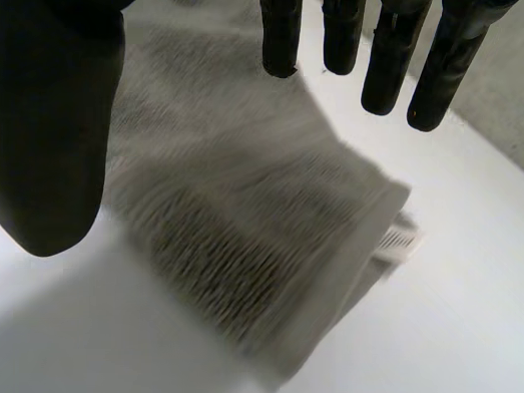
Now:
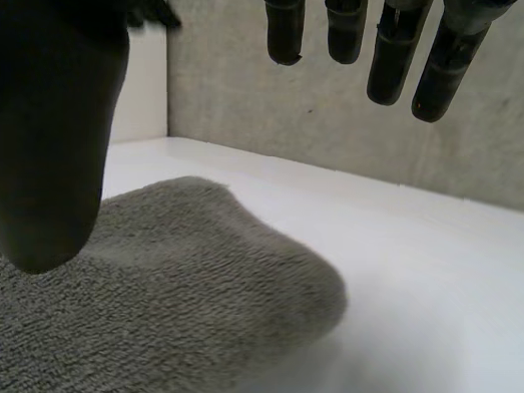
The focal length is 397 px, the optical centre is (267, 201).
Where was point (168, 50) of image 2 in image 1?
out of view
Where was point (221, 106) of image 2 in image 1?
out of view
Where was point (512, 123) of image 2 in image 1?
out of view
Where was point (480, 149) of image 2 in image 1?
out of view
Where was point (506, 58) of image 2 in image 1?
out of view
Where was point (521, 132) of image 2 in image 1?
out of view
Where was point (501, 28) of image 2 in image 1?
out of view
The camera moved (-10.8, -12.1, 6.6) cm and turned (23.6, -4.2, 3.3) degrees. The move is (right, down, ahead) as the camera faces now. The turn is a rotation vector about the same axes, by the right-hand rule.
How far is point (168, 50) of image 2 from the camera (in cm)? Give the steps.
In image 1: out of view, so can't triangulate
Estimated depth ≈ 84.8 cm
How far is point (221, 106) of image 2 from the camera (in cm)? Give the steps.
In image 1: out of view, so can't triangulate
Estimated depth ≈ 85.5 cm
